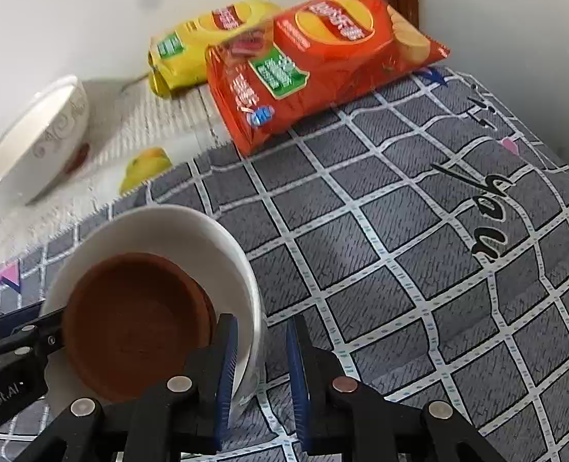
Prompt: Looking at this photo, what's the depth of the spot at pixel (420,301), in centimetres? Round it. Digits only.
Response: 14

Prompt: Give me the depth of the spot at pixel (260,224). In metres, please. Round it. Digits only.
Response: 0.20

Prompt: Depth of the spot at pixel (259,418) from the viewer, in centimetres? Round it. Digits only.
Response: 13

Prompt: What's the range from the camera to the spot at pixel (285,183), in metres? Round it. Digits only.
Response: 0.21

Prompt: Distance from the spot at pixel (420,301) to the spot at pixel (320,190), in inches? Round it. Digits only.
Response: 4

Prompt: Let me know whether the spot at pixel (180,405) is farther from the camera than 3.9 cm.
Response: Yes

